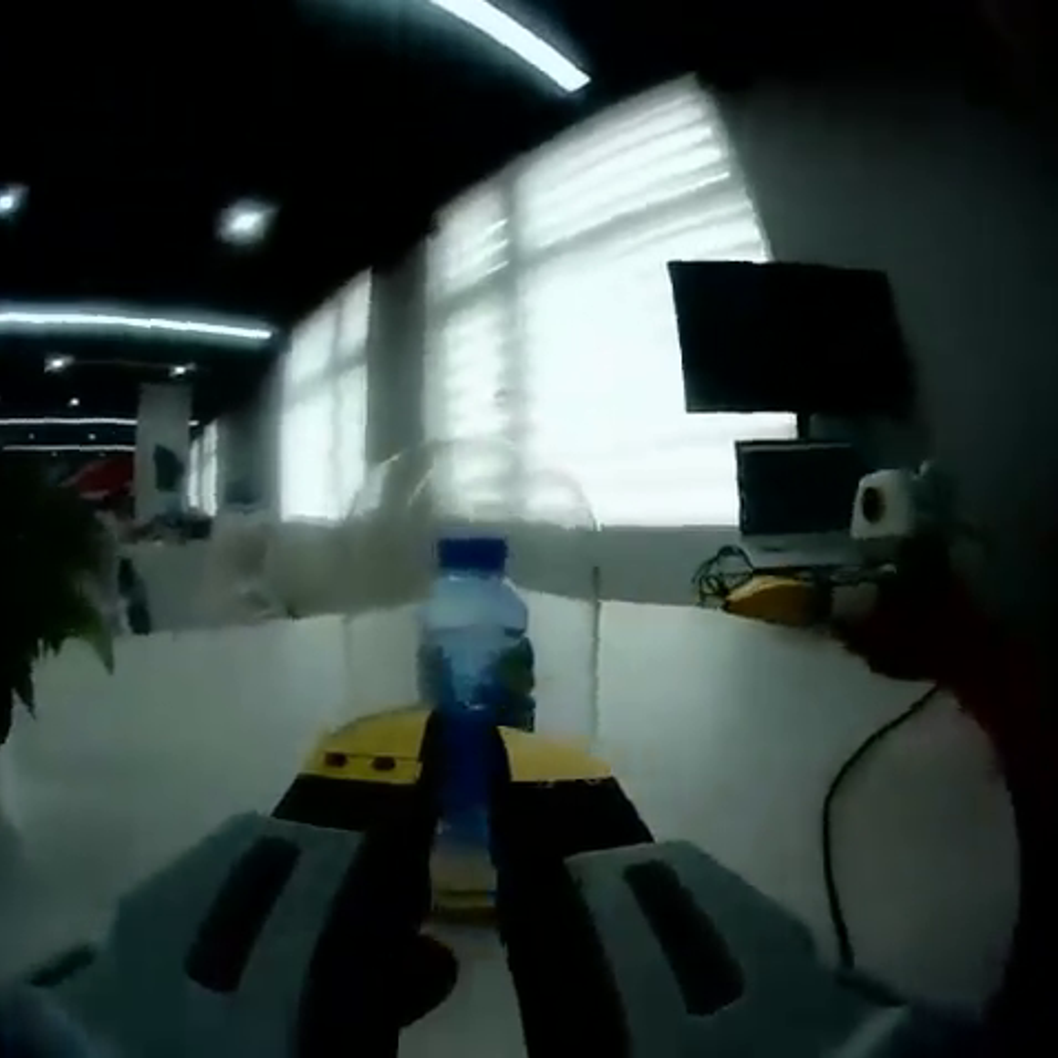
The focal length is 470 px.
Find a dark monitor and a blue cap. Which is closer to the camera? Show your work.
Dark monitor: pixel (782, 337), depth ≈ 85.8 cm
Blue cap: pixel (461, 554), depth ≈ 26.3 cm
Compare the depths: 26.3 < 85.8
Answer: blue cap
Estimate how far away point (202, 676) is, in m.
0.597
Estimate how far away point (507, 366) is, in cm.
203.3
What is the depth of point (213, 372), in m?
4.452
